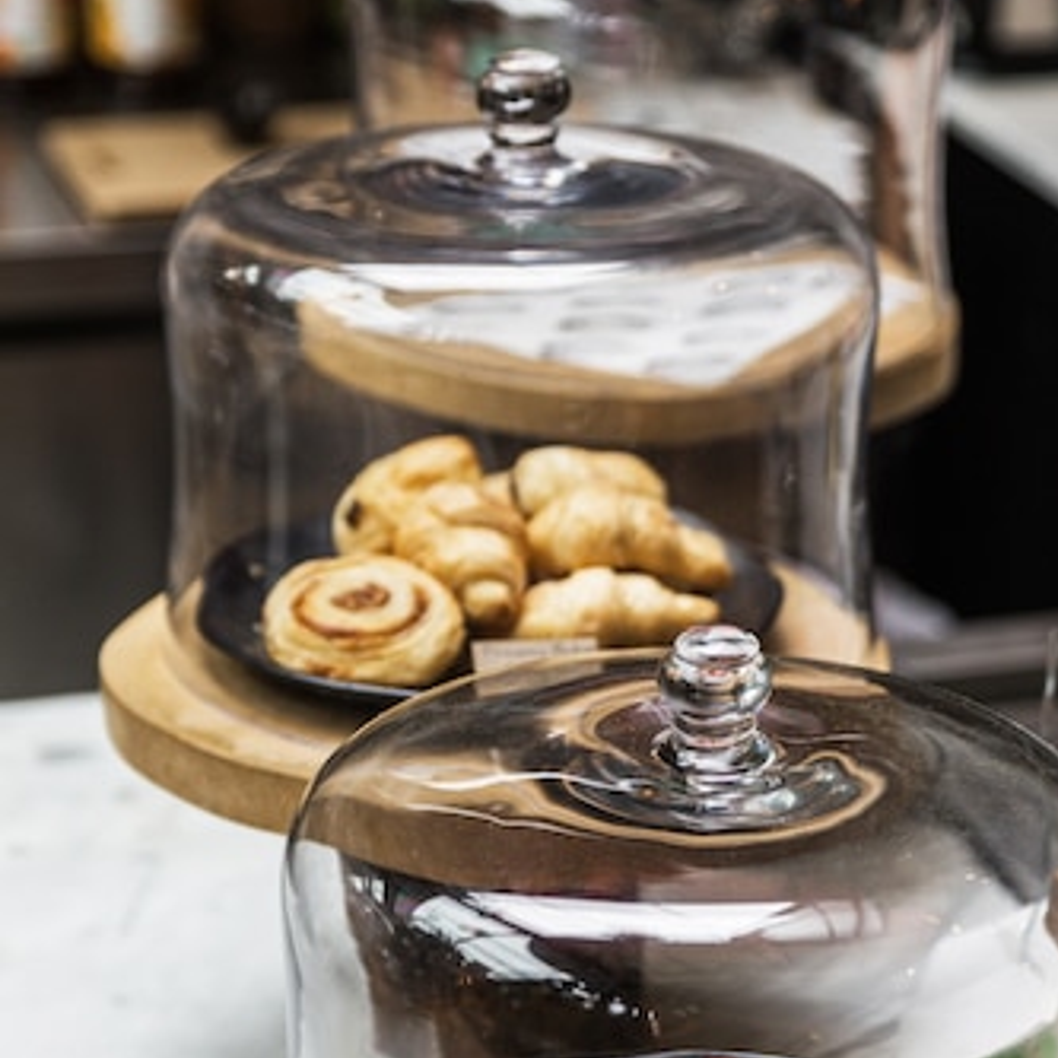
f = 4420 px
Determine whether the second glass dome @ (513, 395) is narrower than 0.5 feet. -> no
Depth to the croissant @ (624, 538), please. Answer in feet. Number only. -> 6.0
Before I go further, how long is the croissant @ (624, 538)? Answer in feet. Number only. -> 0.3
